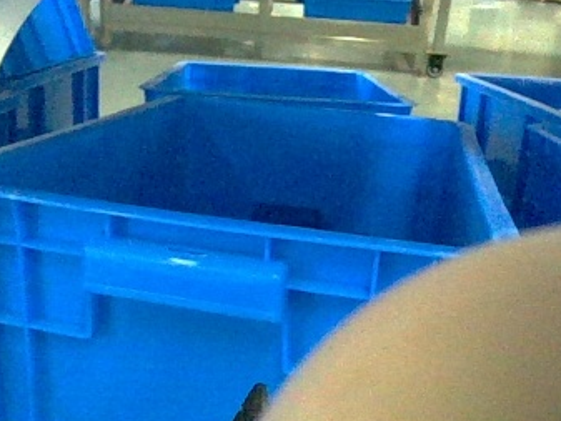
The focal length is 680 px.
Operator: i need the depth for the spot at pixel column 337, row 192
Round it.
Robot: 76 cm
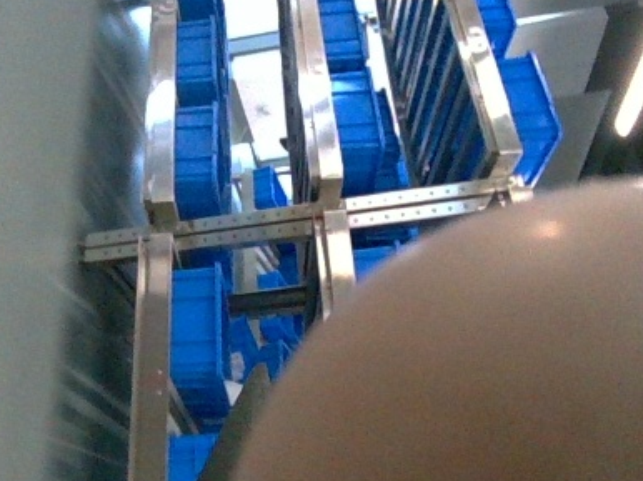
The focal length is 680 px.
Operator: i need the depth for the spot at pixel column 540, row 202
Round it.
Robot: 8 cm
